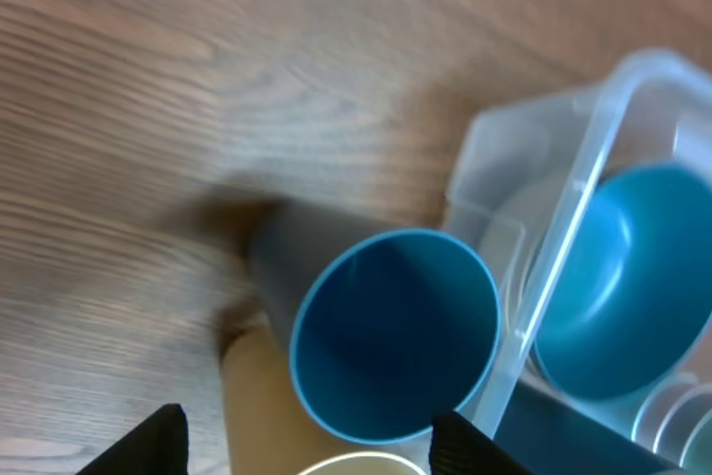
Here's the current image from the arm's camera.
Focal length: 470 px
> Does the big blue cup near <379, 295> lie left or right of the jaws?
right
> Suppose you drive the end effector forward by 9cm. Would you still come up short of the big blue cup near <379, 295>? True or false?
True
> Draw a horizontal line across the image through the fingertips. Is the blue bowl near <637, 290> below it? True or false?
False
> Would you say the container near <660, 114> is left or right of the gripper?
right
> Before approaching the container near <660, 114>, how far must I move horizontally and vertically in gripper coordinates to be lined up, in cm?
20.1 right, then 3.1 up
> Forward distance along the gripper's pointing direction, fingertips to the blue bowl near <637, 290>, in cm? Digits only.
25.4
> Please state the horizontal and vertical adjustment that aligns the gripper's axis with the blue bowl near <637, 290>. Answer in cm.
26.2 right, then 11.3 down
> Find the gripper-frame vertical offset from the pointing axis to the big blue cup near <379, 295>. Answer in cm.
7.3 down
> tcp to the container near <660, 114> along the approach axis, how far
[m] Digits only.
0.206
